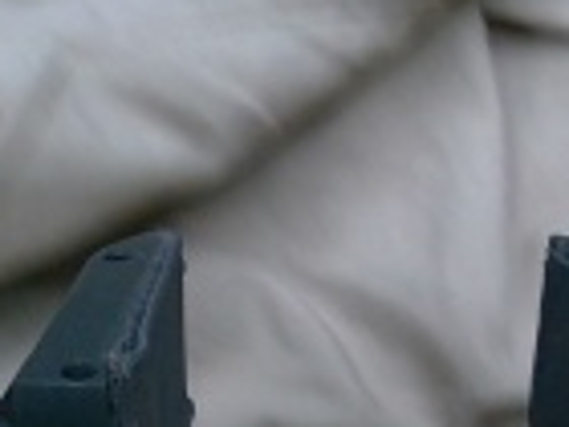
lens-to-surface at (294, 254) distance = 18.1 cm
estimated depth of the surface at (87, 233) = 18.0 cm
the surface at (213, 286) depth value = 17.7 cm
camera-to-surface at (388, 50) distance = 20.5 cm
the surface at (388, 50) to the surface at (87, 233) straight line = 8.0 cm
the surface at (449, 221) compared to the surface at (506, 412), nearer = the surface at (506, 412)
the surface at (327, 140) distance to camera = 19.9 cm
